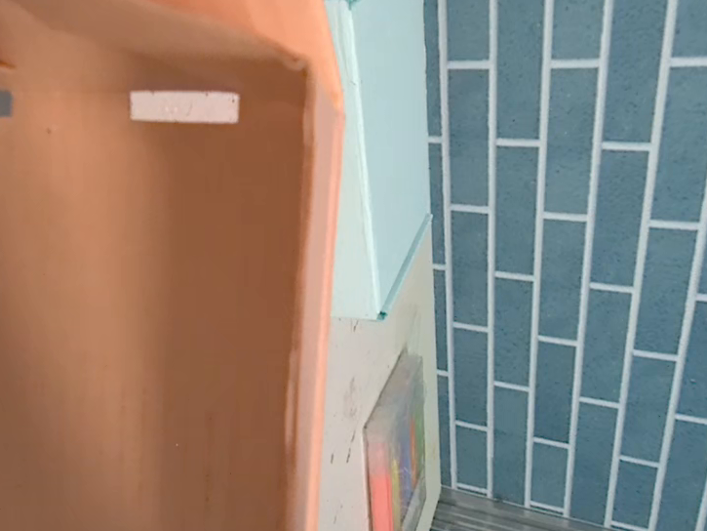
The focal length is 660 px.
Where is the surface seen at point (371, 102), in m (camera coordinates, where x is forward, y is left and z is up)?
(0.296, -0.007, 0.068)

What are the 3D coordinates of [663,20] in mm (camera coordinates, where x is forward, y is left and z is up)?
(507, -223, 169)

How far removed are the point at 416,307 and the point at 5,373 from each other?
0.492 m

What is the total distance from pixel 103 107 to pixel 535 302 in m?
0.596

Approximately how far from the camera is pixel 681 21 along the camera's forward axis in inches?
19.86

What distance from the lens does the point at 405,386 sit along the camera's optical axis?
51.0 centimetres

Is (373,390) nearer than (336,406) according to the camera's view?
No

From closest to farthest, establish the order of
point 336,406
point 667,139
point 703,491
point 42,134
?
1. point 42,134
2. point 336,406
3. point 667,139
4. point 703,491

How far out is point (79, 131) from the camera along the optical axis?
10.9 cm

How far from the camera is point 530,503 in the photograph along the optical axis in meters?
0.794

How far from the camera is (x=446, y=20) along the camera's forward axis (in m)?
0.556

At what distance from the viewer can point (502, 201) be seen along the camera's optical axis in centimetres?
62.0

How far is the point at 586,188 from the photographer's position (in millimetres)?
588

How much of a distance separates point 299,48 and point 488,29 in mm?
504

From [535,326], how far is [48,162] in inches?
24.13

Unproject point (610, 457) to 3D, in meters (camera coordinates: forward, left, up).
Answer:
(0.726, -0.260, -0.184)

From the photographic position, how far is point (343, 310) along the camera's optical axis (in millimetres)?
341

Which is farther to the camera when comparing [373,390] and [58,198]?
[373,390]

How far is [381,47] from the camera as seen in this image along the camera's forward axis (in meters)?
0.304

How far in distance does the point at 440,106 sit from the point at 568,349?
0.259 m

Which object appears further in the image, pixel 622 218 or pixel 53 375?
pixel 622 218

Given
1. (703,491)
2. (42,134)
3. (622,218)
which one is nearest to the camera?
(42,134)

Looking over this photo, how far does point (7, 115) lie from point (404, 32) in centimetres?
24.8
